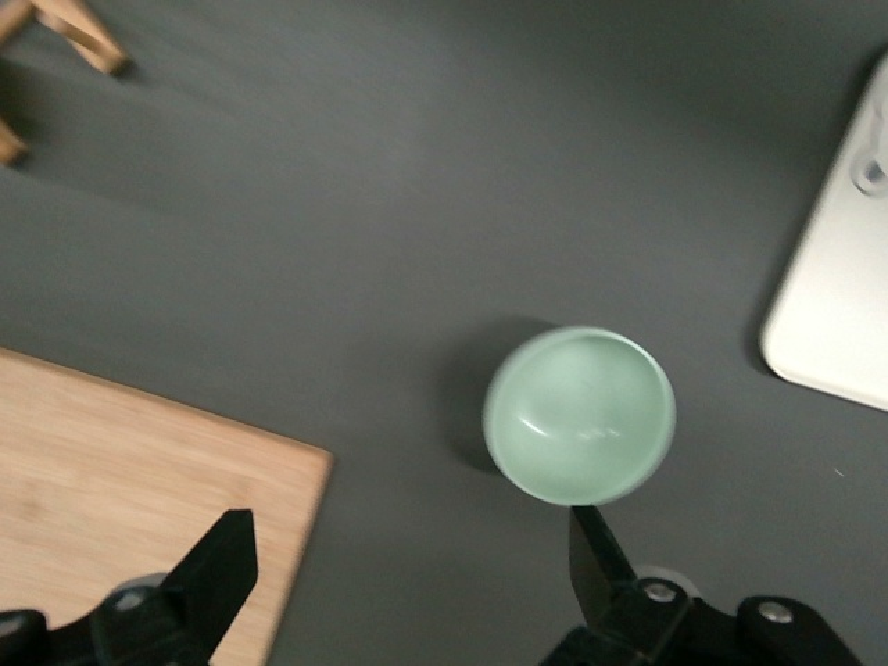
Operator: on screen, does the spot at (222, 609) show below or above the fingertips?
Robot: below
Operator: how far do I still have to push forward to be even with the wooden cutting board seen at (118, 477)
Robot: 0.258 meters
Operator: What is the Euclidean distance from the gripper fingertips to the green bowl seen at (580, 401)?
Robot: 0.296 meters
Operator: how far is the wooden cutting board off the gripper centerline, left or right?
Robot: left: 0.255 meters
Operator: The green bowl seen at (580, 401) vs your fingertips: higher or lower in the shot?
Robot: higher
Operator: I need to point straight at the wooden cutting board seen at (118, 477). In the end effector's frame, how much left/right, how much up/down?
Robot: left: 0.255 meters, down: 0.072 meters
